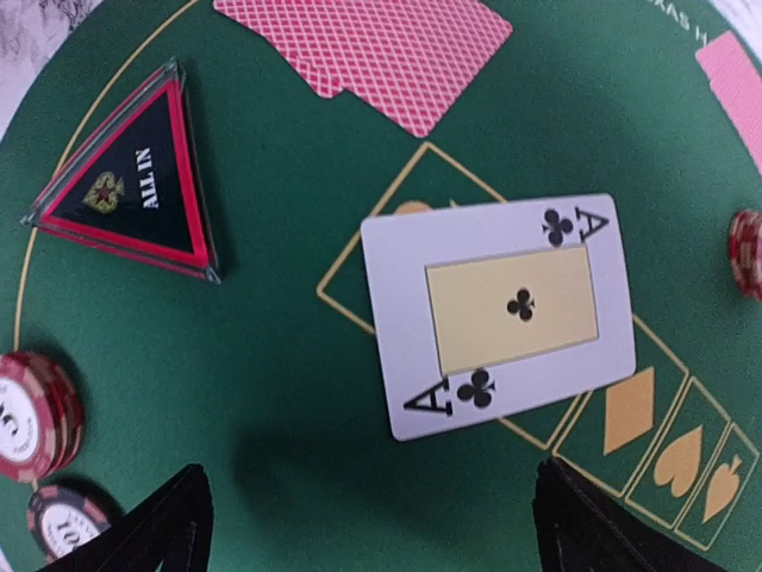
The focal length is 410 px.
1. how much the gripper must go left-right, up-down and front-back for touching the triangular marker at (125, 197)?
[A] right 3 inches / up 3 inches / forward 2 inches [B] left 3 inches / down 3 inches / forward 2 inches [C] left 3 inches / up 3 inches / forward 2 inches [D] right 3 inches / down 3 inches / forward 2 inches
[C] left 3 inches / up 3 inches / forward 2 inches
